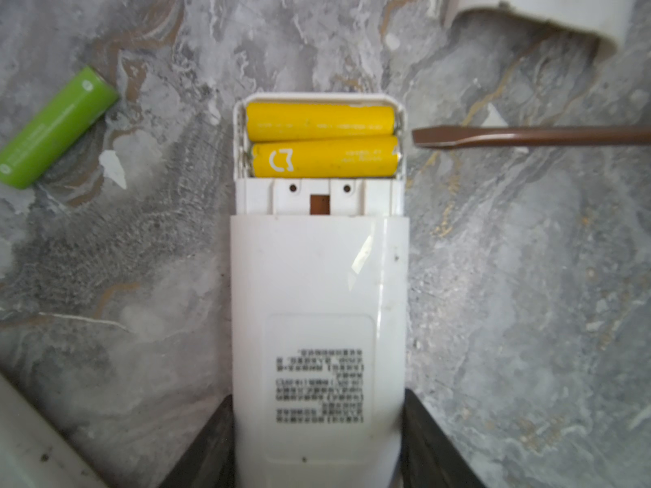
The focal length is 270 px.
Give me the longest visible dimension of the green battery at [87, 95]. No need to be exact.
It measures roughly 4 centimeters.

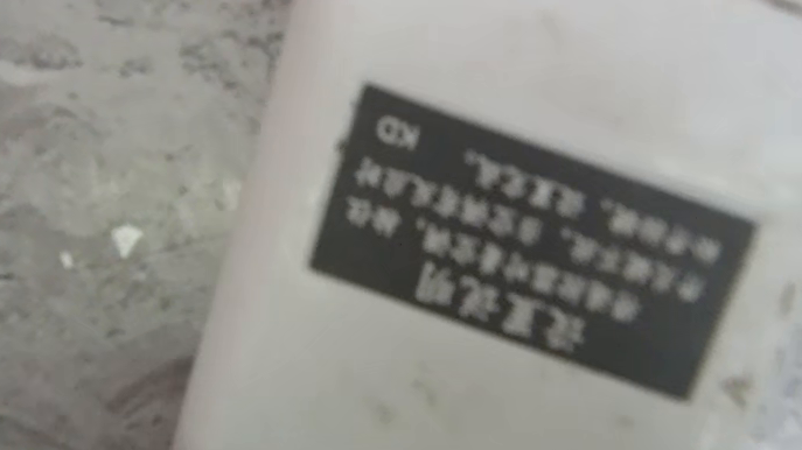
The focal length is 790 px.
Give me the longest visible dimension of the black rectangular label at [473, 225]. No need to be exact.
It measures roughly 4 centimeters.

